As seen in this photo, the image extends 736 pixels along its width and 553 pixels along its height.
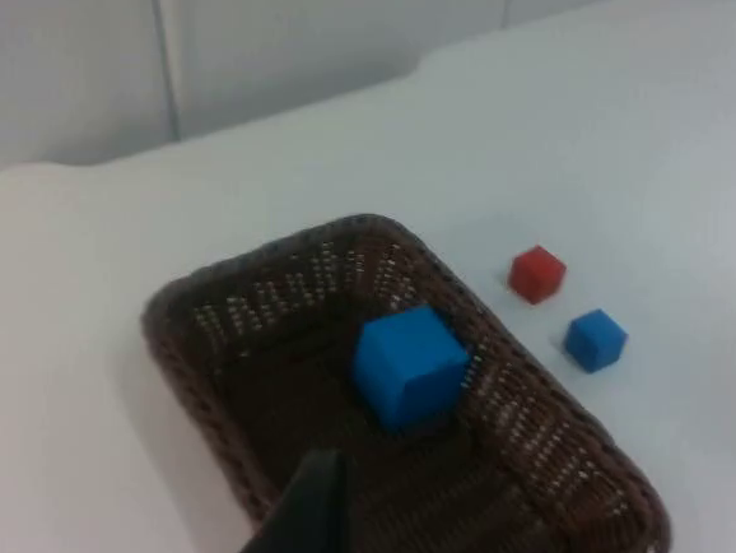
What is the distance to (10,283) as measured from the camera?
0.541m

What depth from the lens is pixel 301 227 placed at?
60.8 cm

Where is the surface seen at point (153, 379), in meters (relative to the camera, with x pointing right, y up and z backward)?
(-0.134, -0.064, -0.488)

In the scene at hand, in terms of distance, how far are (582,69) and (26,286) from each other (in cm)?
56.2

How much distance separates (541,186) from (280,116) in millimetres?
249

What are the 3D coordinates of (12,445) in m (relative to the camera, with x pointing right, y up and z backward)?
(-0.201, -0.095, -0.445)

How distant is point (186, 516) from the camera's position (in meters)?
0.421

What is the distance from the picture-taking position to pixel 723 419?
18.68 inches

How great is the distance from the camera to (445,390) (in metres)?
0.469

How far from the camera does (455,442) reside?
462 millimetres

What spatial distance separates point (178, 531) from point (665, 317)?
34.3cm

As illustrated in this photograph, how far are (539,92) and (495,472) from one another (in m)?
0.434

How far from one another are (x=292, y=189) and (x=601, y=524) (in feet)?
1.191

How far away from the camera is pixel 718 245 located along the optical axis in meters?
0.599

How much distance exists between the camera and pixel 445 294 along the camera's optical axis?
0.490m

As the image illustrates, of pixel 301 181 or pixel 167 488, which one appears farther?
pixel 301 181

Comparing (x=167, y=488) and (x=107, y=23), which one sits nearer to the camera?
(x=167, y=488)

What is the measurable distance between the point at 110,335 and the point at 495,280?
266 millimetres

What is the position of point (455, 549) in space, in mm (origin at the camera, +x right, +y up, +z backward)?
(45, -142, -407)

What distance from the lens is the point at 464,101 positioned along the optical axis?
29.29 inches
